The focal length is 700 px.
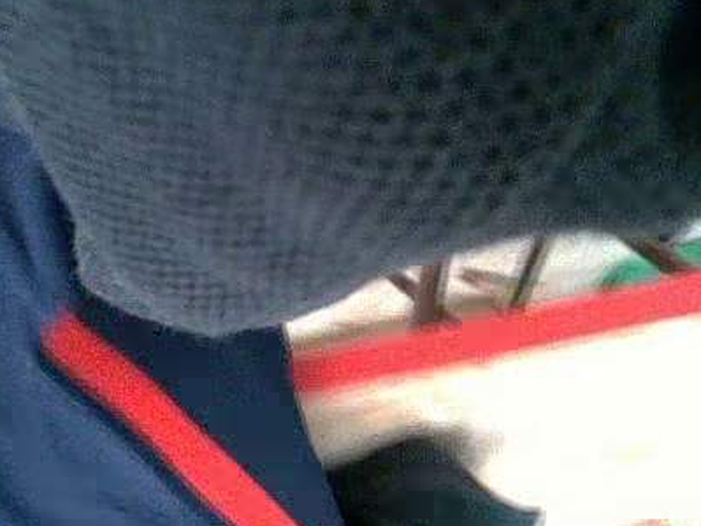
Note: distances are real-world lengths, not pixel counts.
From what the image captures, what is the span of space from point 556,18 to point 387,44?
0.014m

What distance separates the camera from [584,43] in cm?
6.2

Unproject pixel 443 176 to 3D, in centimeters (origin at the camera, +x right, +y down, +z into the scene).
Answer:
(0.9, -0.8, 6.9)

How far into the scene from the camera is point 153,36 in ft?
0.242

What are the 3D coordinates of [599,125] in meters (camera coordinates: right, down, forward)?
(0.022, -0.012, 0.066)

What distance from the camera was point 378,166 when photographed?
0.070 metres

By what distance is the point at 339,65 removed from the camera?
2.56 inches

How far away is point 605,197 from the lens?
2.87 inches

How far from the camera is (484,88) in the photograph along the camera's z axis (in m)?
0.063

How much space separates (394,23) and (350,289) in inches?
1.49

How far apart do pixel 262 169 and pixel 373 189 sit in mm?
13

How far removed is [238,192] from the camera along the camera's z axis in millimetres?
82

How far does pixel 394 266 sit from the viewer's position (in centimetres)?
8.4

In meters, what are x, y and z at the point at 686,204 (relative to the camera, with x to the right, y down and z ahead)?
(0.034, -0.006, 0.076)

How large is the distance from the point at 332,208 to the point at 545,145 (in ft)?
0.076

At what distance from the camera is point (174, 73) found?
0.075 metres
